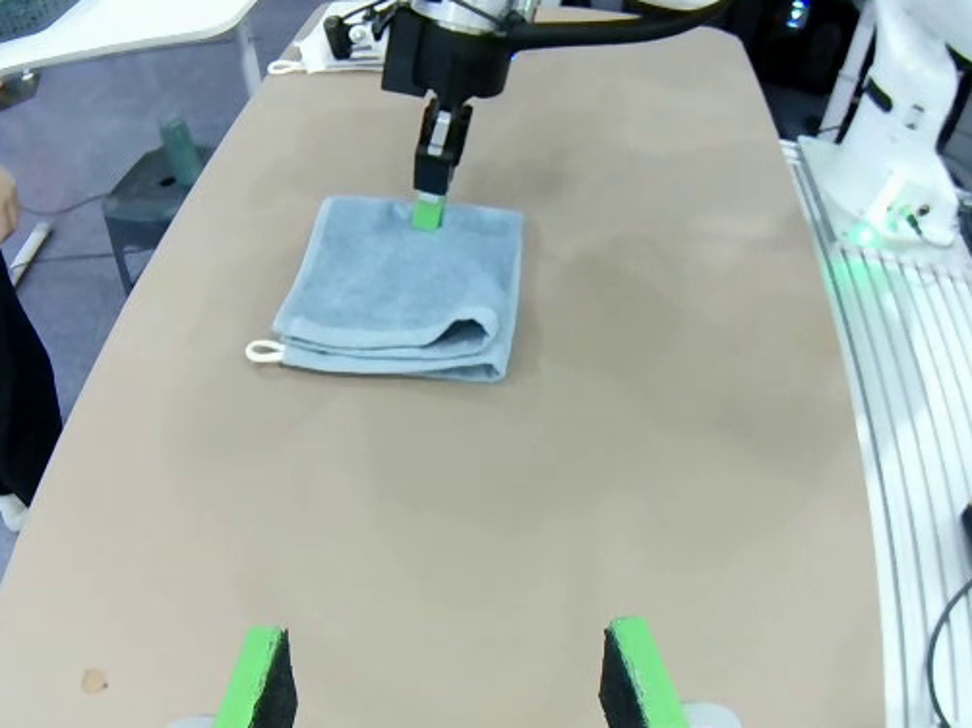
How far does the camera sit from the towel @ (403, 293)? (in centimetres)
Somewhere near 53.9 cm.
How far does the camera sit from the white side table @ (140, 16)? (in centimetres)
Somewhere near 91.9 cm.
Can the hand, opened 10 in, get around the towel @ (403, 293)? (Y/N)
Y
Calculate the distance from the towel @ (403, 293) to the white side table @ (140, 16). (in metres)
Roughly 0.857 m in a straight line.
